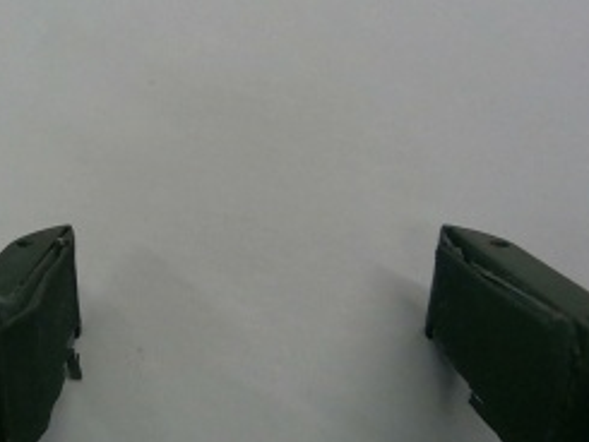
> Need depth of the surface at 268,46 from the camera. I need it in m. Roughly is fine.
0.15
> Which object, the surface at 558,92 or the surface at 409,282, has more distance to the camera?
surface at 558,92
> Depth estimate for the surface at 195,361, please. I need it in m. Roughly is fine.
0.10
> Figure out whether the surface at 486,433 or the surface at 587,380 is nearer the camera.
surface at 587,380
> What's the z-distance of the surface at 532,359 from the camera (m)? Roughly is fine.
0.07
